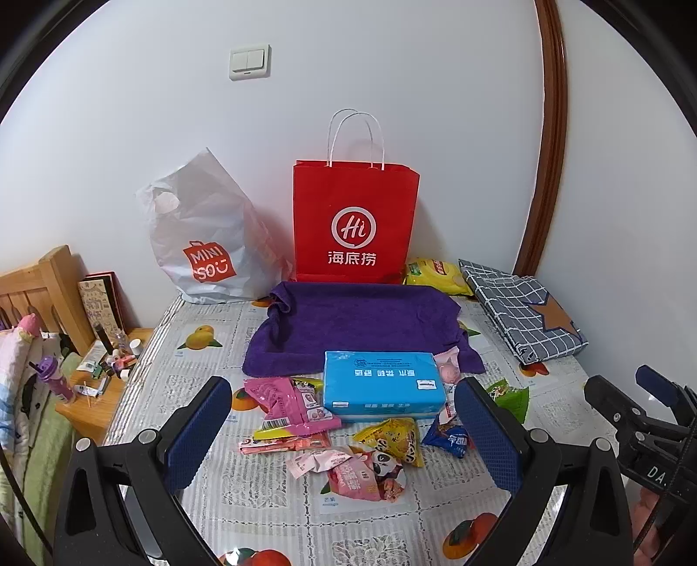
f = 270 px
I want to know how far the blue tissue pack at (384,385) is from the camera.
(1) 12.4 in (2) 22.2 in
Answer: 1
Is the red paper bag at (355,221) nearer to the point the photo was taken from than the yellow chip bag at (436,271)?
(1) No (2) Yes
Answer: 2
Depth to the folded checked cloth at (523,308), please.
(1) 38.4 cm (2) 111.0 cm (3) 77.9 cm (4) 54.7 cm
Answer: 4
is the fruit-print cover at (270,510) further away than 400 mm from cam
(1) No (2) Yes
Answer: 1
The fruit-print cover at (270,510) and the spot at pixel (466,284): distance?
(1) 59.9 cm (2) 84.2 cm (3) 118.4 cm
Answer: 1
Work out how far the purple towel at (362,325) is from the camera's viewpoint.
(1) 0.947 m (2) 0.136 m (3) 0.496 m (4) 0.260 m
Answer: 3
